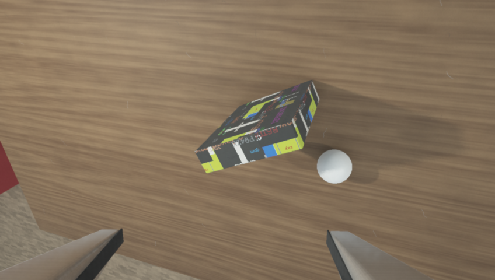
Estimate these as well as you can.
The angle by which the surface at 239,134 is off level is 90 degrees.
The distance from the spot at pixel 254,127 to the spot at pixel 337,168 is 12.5 centimeters.
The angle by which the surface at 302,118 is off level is 90 degrees.
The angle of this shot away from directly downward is 33 degrees.
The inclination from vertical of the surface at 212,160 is 90 degrees.
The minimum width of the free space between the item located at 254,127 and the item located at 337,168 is 5.9 centimeters.
